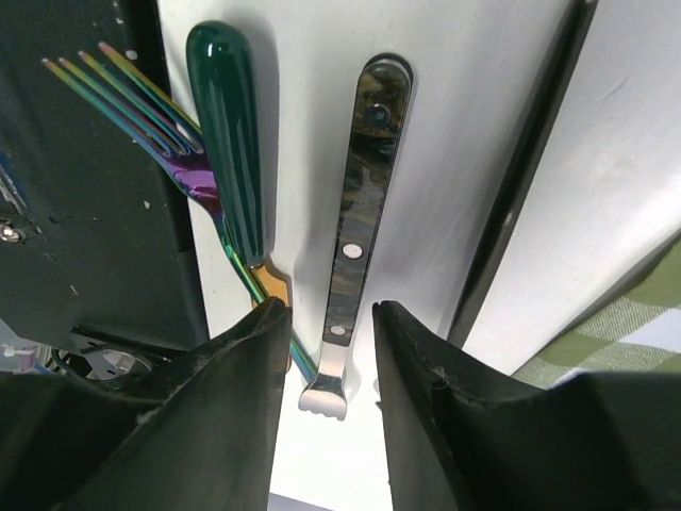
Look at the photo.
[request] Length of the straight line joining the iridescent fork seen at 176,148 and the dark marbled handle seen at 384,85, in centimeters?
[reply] A straight line from the iridescent fork seen at 176,148 to the dark marbled handle seen at 384,85 would be 6.5 centimeters long.
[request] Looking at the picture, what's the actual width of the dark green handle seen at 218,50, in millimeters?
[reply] Edge to edge, the dark green handle seen at 218,50 spans 14 millimeters.
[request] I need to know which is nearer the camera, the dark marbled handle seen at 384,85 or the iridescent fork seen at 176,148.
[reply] In this photo, of the dark marbled handle seen at 384,85 and the iridescent fork seen at 176,148, the one closer to the camera is the dark marbled handle.
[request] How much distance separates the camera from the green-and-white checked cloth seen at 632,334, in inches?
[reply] The distance between the lens and the green-and-white checked cloth seen at 632,334 is 5.5 inches.
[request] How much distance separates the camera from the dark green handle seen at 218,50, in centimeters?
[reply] The dark green handle seen at 218,50 appears at a camera distance of 8.8 centimeters.
